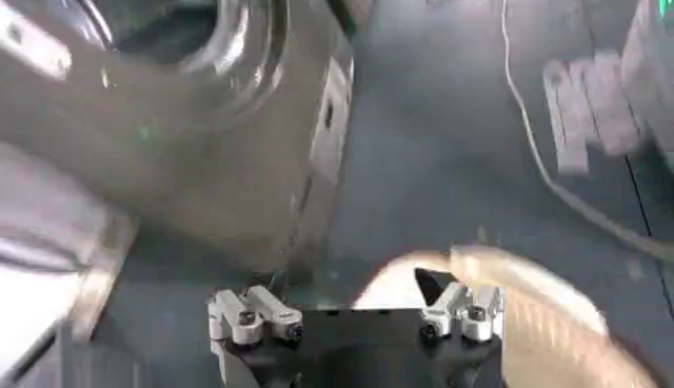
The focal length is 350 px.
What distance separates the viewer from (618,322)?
21.21 inches

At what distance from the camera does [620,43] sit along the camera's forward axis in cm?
79.4
